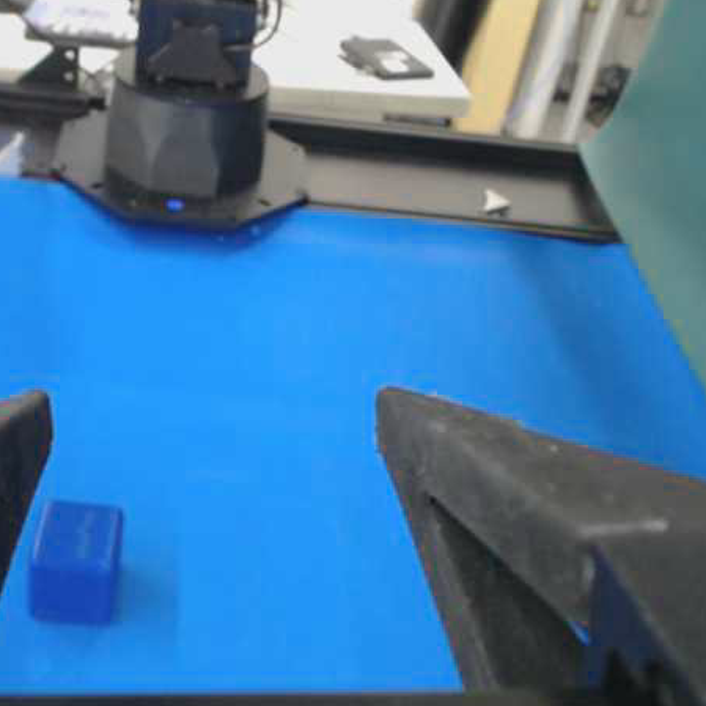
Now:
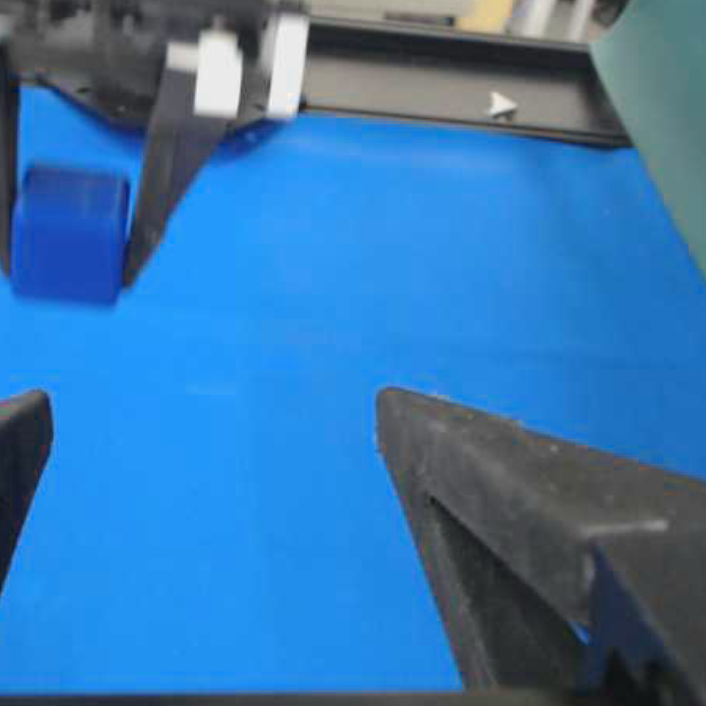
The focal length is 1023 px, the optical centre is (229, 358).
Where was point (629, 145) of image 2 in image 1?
[619, 241]
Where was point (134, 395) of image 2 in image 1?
[141, 475]
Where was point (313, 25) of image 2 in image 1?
[315, 126]
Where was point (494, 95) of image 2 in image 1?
[488, 192]
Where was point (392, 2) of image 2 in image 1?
[391, 104]
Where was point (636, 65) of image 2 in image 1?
[623, 165]
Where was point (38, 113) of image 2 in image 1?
[52, 207]
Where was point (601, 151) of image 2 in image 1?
[591, 247]
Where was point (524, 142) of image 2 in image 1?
[516, 237]
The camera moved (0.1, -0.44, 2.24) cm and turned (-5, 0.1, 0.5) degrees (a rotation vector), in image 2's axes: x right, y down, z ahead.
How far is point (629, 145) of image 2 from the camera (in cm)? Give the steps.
Match in image 1: (619, 241)
Lens distortion: small
Corrected for the turn = (619, 241) rotated by (5, -0.1, -0.5) degrees = (621, 146)
Shift in x = 621 − 629 = -8 px, too small to triangulate
Depth ≈ 79.9 cm
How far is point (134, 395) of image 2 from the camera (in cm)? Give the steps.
Match in image 1: (141, 475)
Lens distortion: small
Corrected for the turn = (141, 475) rotated by (5, -0.1, -0.5) degrees = (140, 386)
Shift in y = 386 − 395 = -9 px, too small to triangulate
Depth ≈ 53.1 cm
